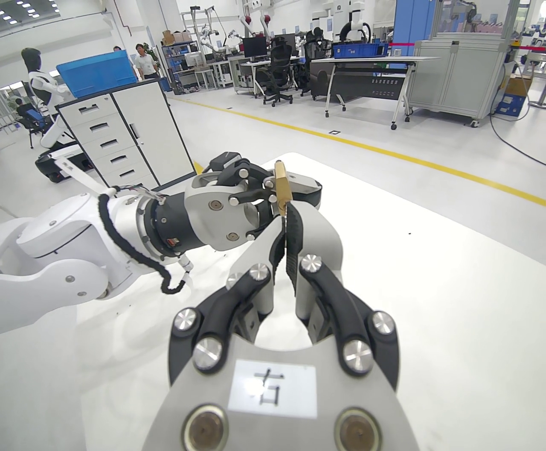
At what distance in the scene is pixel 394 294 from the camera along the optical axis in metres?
0.270

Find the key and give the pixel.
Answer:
(283, 212)

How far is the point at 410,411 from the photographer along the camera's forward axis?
0.594 feet

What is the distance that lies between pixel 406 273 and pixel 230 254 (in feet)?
0.911

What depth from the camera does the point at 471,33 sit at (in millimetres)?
1821

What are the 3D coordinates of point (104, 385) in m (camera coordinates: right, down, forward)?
(-0.223, 0.219, 0.233)

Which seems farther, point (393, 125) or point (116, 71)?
point (393, 125)

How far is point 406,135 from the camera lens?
2264 millimetres

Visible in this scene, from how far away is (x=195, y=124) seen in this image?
349.9 centimetres

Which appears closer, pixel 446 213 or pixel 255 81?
pixel 446 213

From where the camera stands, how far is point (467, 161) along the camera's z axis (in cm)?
174.8

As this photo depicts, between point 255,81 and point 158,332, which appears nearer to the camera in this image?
point 158,332

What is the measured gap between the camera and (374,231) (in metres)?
0.356

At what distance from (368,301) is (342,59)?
9.811ft

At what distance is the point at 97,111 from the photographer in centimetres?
134.7

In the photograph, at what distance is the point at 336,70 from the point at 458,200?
2.324m

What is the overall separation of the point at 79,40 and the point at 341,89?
19.233 ft

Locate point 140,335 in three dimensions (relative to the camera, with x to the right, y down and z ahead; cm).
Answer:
(-19.8, 17.2, 27.8)
